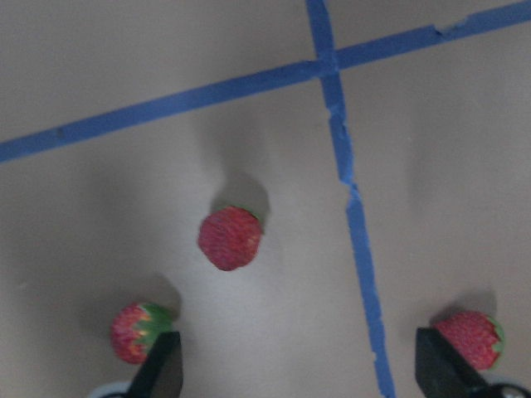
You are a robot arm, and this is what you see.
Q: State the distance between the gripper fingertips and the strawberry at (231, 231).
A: 5 centimetres
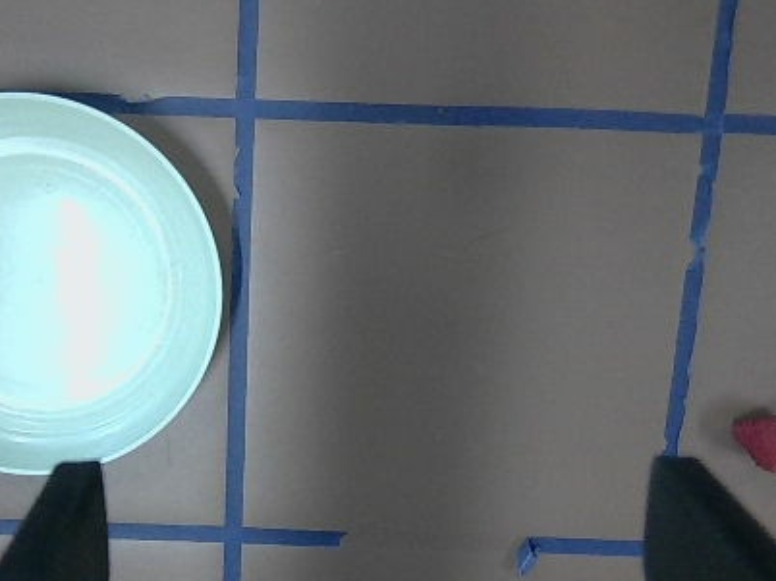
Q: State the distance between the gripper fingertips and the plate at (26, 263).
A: 35 centimetres
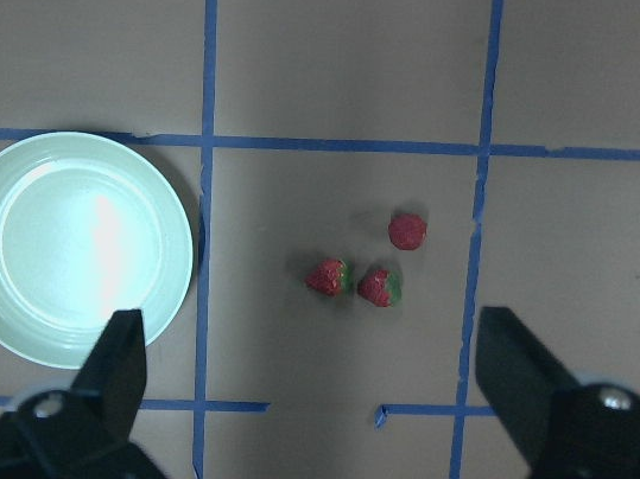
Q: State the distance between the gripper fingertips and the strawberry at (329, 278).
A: 30 centimetres
